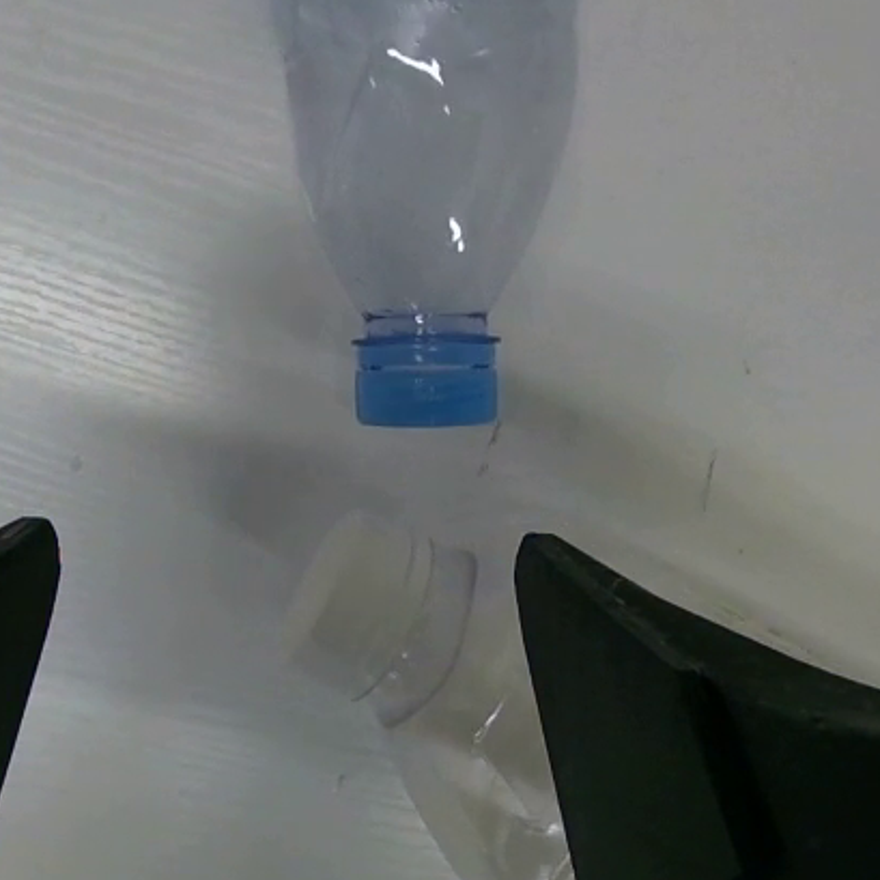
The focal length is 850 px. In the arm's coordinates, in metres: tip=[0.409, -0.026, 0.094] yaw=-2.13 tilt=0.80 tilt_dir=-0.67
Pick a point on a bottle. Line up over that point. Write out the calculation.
Bottle: at (429, 35)
Spot straight below the gripper: (262, 488)
Offset right in the image ≈ 0.043 m
Offset up in the image ≈ 0.118 m
Image right, in the arm's axes = (cos(yaw), sin(yaw)) = (cos(-2.13), sin(-2.13)) = (-0.531, -0.848)
Image up, in the arm's axes = (-sin(yaw), cos(yaw)) = (0.848, -0.531)
Move = offset right · image right + offset up · image up = 0.043 · (-0.531, -0.848) + 0.118 · (0.848, -0.531) = (0.077, -0.099) m
New position = tip + move = (0.409, -0.026) + (0.077, -0.099) = (0.486, -0.125) m
Distance to move = √(0.077² + (-0.099)²) = 0.125 m
Lined up before the move (within 0.02 m)? 0.125 ≥ 0.02, so no
